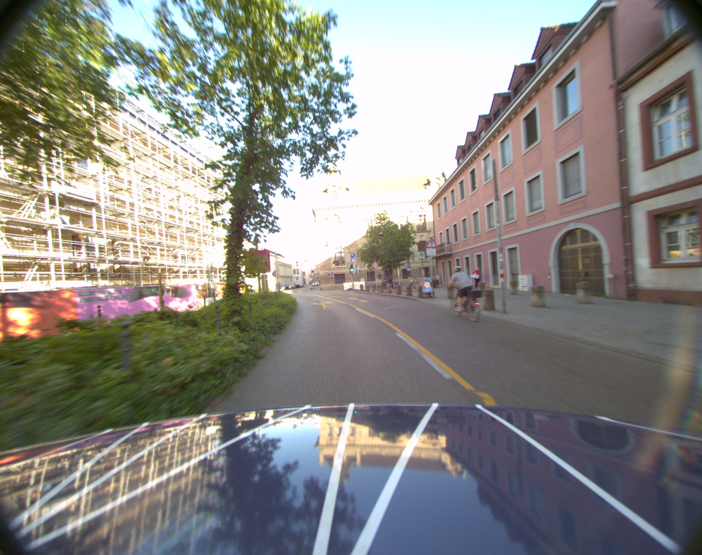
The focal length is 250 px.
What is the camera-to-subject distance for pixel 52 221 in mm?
15791

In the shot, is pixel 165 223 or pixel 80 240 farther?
pixel 165 223

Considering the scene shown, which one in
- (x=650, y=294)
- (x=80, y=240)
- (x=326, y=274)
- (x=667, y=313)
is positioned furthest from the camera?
(x=326, y=274)

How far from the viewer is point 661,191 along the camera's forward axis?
314 inches

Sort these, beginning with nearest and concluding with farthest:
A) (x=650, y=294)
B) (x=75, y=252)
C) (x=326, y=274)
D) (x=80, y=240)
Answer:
(x=650, y=294), (x=75, y=252), (x=80, y=240), (x=326, y=274)

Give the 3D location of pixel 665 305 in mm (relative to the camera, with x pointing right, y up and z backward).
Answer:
(10251, -811, -8066)

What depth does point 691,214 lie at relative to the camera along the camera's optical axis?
745cm

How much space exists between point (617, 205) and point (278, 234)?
12.5m

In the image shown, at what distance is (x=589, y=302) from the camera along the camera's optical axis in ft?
29.3

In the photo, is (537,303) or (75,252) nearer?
(537,303)

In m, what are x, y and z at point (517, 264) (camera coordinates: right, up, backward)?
(10.72, 0.99, -16.04)

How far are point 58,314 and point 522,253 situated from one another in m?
24.2

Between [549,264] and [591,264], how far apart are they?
2.14m

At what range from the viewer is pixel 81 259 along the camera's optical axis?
16113 mm

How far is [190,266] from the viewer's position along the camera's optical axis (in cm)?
2619

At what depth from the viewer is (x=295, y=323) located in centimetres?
974

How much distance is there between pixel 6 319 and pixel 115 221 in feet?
48.8

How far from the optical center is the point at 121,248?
21.3 metres

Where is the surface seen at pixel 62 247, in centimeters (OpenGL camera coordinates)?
(-2027, 230, -1725)

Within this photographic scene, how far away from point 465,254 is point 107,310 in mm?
26404

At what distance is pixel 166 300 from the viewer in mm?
17134

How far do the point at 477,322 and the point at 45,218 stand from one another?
25568 millimetres

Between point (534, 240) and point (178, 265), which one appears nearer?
point (534, 240)
